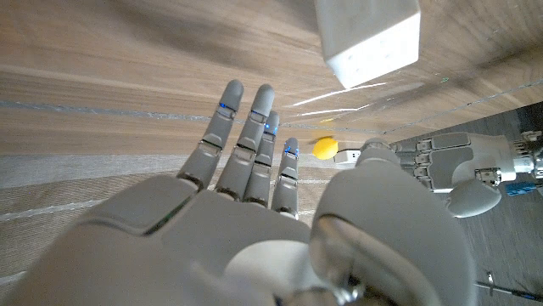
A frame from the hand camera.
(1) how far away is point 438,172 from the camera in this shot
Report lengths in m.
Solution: 0.301 m.
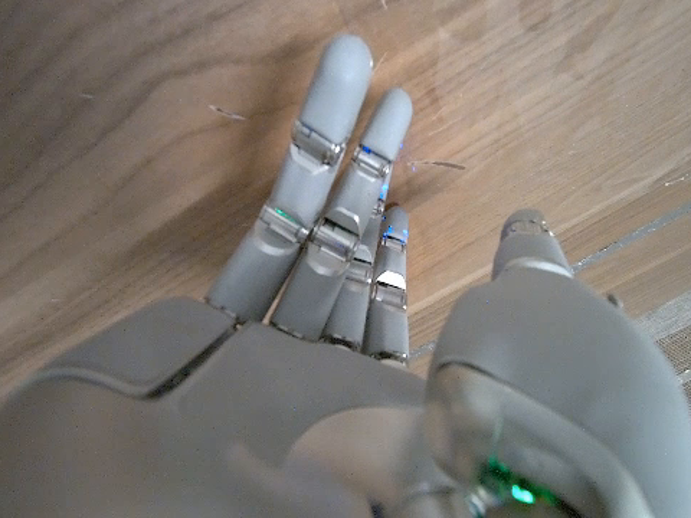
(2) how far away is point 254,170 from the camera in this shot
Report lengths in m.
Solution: 0.134 m.
